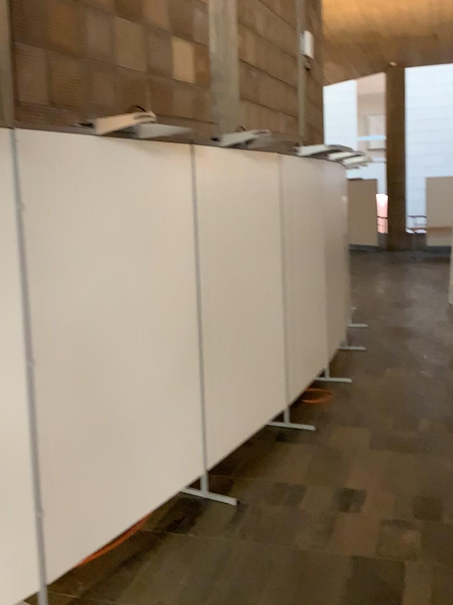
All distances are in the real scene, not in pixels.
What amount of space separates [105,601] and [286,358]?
8.01ft

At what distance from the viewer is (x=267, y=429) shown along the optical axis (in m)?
4.78

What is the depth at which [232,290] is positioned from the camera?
4.14 meters

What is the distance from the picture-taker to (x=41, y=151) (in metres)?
2.68

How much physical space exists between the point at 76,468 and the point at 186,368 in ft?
3.03

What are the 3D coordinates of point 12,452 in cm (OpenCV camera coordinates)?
(-81, 56, 265)

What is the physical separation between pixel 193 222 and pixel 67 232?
1.00m

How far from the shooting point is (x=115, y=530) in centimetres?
321

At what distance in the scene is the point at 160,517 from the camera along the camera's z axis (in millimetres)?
3545

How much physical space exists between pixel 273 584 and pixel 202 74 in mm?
2878

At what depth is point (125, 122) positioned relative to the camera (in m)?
3.02

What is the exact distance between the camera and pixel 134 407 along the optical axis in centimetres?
330

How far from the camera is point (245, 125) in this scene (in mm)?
4712

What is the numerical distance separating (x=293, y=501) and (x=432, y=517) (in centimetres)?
72

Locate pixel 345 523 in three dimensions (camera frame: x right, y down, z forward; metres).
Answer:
(0.59, 1.09, 3.48)

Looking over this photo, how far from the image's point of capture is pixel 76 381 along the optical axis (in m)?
2.92

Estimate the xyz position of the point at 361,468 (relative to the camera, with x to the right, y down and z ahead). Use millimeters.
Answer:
(794, 974, 4122)

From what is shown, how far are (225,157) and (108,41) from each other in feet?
3.16
